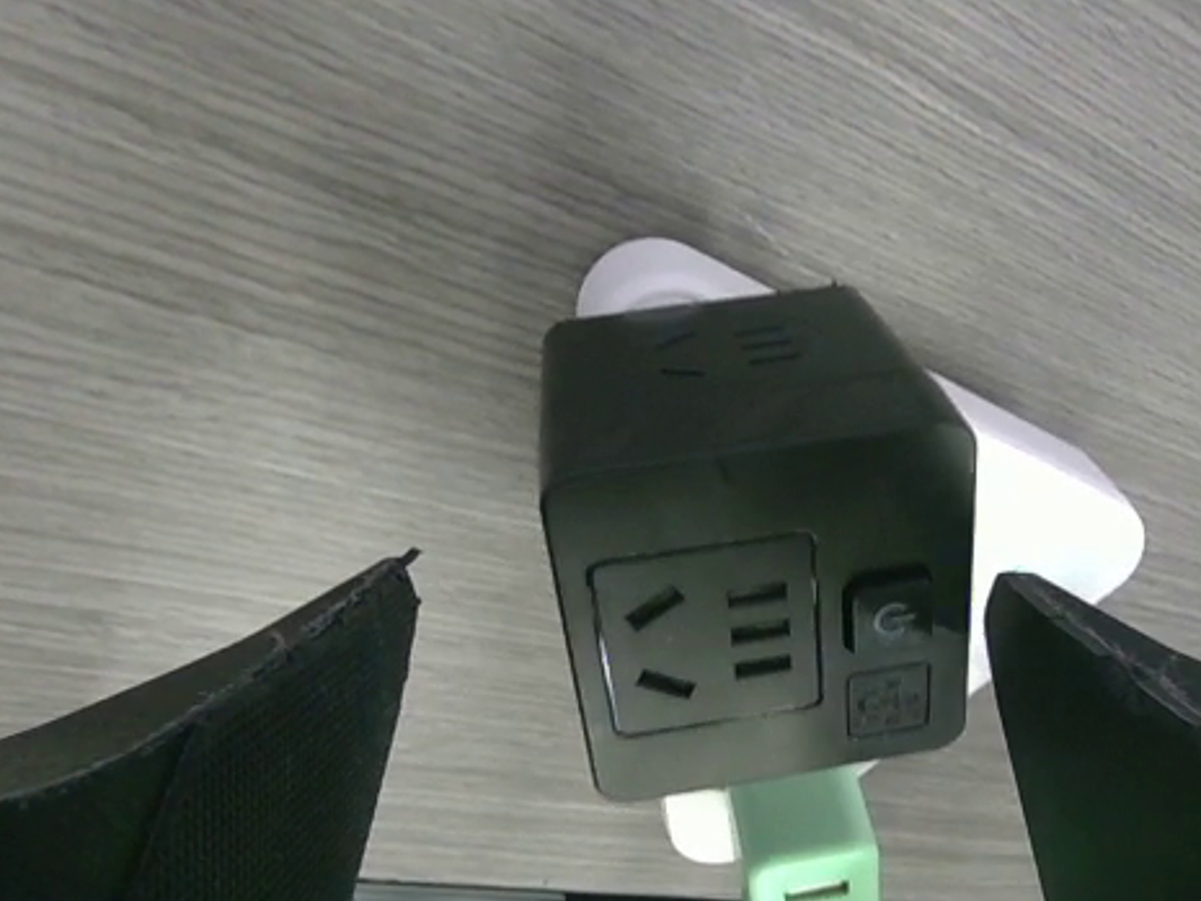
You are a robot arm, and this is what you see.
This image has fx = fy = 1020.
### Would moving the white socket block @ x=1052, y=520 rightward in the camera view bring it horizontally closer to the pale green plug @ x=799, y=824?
no

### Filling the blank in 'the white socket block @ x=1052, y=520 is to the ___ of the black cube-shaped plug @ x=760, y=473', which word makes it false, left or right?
left

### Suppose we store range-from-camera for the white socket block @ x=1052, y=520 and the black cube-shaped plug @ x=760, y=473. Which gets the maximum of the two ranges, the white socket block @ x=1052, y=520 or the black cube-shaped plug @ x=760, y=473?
the white socket block

